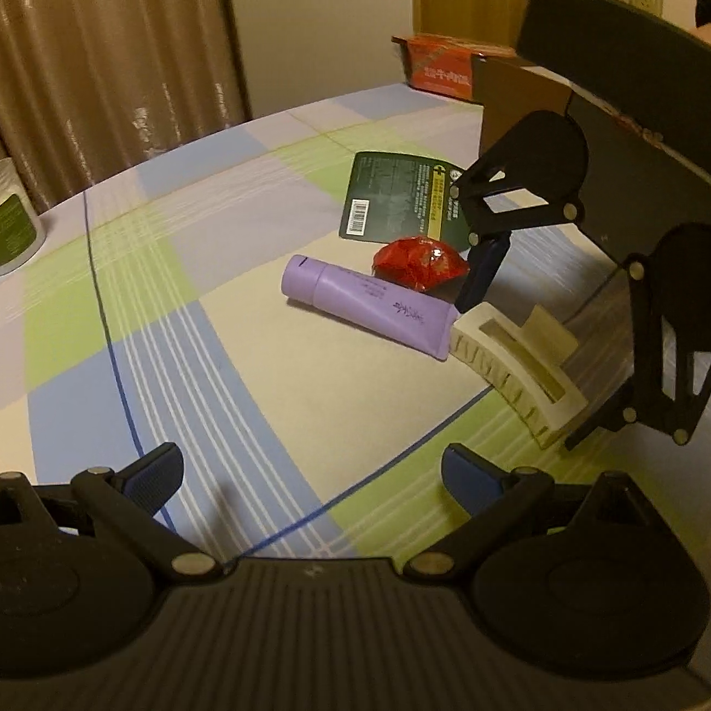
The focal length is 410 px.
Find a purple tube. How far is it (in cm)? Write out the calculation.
Pixel: (369, 301)
Edge pixels: (360, 327), (379, 279)
Size in the image = √((379 − 360)² + (327 − 279)²) = 52 px
Actual size ≈ 3.3 cm
Distance = focal length × actual size / size in the image = 410 × 3.3 / 52 = 26.0 cm
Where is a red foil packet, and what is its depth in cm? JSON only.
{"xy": [419, 261], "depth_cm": 25.3}
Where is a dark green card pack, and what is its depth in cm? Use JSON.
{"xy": [398, 198], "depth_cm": 31.2}
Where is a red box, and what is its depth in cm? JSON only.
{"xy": [435, 63], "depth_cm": 47.9}
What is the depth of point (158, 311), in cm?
28.2
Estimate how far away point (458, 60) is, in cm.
45.0
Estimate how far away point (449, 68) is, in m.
0.470
